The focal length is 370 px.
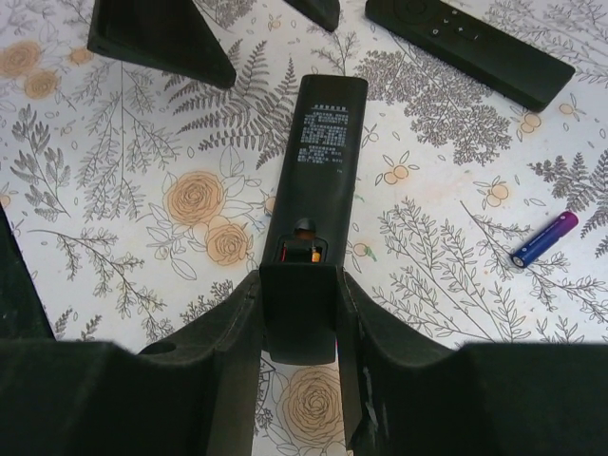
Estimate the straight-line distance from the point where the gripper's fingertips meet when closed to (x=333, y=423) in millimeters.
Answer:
90

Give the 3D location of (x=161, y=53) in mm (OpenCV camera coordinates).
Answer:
(-79, -99, 205)

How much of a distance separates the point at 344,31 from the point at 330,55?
0.026m

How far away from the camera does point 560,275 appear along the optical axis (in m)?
0.206

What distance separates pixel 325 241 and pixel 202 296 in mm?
80

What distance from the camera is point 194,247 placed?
232 mm

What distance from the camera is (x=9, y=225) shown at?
9.88 inches

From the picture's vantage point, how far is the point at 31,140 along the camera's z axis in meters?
0.275

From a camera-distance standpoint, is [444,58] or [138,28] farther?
[444,58]

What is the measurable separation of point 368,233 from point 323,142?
63 millimetres

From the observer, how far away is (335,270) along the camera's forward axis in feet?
0.435

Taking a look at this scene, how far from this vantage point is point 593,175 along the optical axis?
0.226 m

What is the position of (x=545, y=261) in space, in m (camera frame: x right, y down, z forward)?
(0.137, 0.017, 0.210)

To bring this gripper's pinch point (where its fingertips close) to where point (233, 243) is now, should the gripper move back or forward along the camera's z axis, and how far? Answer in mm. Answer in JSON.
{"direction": "forward", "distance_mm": 81}

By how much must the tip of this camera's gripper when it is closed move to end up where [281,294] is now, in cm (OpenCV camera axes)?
(-0.7, 0.4, -1.2)

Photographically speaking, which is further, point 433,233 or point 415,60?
point 415,60

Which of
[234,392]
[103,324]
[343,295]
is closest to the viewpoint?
[234,392]

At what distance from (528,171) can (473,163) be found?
0.109 ft

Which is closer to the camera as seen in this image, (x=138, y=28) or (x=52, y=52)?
(x=138, y=28)

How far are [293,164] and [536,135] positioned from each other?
159 millimetres

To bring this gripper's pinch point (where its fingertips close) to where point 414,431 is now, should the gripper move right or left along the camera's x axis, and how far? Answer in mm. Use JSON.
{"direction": "right", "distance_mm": 18}

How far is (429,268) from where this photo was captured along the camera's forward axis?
21.4 centimetres

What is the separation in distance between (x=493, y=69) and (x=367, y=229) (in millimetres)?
139

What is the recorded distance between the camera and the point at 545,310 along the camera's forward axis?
20.1 centimetres

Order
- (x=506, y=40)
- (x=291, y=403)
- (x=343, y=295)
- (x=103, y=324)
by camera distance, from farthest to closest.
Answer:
(x=506, y=40) > (x=103, y=324) > (x=291, y=403) > (x=343, y=295)

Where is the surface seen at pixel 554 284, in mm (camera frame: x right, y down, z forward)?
(139, 29, 205)

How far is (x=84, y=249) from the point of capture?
239mm
